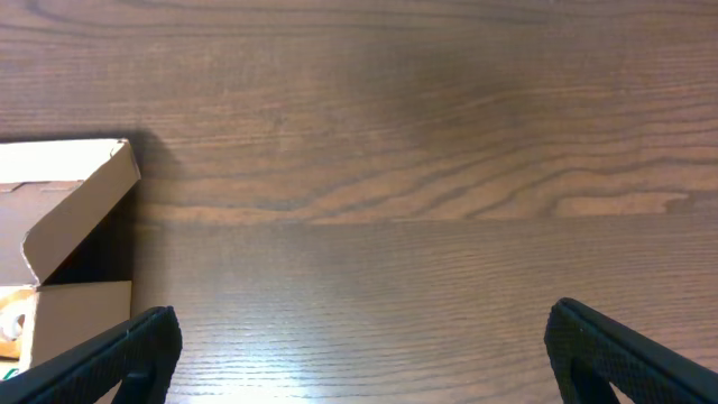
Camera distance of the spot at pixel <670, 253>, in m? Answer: ~0.321 meters
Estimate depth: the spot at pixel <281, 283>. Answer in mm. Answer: ~330 millimeters
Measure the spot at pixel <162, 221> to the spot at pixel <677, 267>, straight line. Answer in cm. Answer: ~46.9 centimeters
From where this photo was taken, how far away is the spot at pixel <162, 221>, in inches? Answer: ~13.5 inches
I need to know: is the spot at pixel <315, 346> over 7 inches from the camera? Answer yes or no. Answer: Yes
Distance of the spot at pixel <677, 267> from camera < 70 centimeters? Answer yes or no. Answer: Yes
